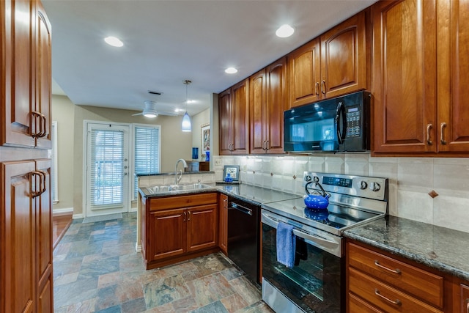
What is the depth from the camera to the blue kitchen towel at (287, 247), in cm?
165.5
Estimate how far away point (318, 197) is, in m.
1.78
